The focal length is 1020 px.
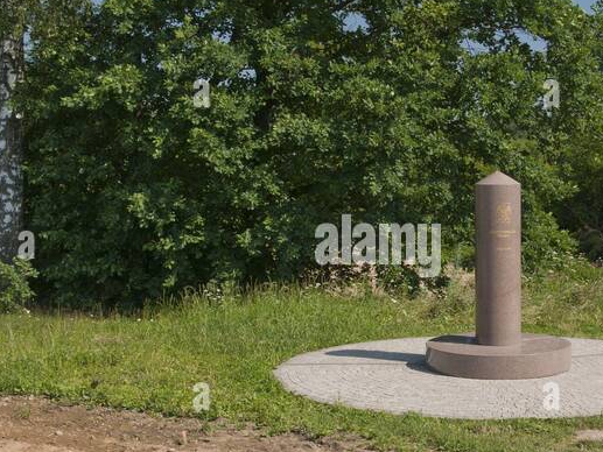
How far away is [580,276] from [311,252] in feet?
21.9

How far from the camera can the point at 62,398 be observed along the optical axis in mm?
11290

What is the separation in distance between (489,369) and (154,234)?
8.13 meters

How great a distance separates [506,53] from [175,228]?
6744mm

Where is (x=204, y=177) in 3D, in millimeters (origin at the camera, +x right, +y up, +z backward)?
(-1648, 816, -17862)

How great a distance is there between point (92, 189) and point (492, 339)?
364 inches

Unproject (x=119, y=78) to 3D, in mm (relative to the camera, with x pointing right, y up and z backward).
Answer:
(-2882, 2334, -16795)

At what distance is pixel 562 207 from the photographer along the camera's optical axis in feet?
102

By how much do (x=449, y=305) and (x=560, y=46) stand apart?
218 inches

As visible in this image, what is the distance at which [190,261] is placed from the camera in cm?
1823

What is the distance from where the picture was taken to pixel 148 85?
677 inches

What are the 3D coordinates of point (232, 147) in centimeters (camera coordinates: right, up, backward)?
(-112, 129, -1718)

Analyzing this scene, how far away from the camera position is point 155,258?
727 inches

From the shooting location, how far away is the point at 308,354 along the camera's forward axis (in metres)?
13.4

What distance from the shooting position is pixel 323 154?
17.2 meters

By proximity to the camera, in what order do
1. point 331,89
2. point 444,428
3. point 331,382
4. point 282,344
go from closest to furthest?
point 444,428 < point 331,382 < point 282,344 < point 331,89

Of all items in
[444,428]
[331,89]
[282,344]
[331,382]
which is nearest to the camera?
[444,428]

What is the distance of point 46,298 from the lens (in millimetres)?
19632

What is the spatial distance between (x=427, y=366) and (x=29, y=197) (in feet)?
32.9

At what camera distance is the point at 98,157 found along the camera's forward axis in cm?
1810

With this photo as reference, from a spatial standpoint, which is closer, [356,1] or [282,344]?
[282,344]

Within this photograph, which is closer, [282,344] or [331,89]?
[282,344]

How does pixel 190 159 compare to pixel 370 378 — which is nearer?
pixel 370 378
